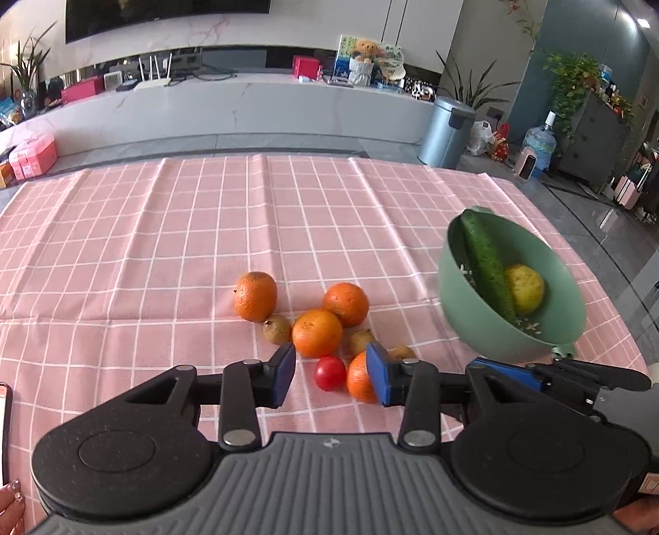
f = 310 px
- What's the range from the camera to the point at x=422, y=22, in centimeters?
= 136.3
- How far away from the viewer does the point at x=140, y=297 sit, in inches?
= 10.7
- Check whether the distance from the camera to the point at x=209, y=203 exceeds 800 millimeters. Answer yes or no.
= No.
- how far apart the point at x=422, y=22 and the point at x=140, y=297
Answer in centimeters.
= 208.7
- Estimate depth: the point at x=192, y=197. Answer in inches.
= 15.7
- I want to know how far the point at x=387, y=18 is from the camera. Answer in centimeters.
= 132.9
